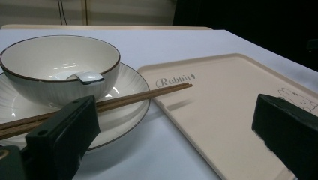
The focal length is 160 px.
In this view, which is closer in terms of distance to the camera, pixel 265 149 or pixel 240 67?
pixel 265 149

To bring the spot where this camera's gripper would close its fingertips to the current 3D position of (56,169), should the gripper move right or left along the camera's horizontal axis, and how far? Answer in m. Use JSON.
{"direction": "left", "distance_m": 0.046}

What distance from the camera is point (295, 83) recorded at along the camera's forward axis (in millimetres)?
405

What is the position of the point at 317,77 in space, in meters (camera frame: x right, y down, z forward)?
(0.488, -0.041, 0.498)

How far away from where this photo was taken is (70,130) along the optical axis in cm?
6.6

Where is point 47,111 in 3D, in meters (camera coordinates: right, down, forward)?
(-0.135, 0.026, 0.196)

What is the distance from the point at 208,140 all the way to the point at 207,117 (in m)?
0.04

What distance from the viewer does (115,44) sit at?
1.331ft

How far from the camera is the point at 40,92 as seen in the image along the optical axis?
147 mm

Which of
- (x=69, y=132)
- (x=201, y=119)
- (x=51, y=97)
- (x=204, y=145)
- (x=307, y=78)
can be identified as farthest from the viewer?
(x=307, y=78)

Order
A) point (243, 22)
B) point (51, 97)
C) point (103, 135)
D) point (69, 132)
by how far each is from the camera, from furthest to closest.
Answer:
point (243, 22)
point (103, 135)
point (51, 97)
point (69, 132)

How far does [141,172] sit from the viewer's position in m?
0.17

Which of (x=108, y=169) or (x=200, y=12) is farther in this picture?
(x=200, y=12)

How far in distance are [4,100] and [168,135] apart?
0.20 metres

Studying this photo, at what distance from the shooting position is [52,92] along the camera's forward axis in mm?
148

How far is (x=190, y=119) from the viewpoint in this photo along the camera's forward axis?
0.24 m

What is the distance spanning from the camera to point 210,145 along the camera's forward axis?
211mm

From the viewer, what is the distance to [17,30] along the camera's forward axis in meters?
0.36

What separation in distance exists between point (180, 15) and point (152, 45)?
1.25 metres

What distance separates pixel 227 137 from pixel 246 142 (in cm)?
2.8

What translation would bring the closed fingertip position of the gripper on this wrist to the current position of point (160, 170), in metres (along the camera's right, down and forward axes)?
(-0.009, 0.084, 0.062)

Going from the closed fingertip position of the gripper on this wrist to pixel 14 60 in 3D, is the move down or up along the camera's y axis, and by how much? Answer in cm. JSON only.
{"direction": "up", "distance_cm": 3.3}

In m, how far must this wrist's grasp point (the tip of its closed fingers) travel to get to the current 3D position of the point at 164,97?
0.16

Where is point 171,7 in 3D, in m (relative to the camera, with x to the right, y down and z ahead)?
(0.138, -0.928, 1.827)

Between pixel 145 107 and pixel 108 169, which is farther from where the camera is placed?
pixel 145 107

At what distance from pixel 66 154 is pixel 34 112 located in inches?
6.69

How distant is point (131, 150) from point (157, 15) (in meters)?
1.83
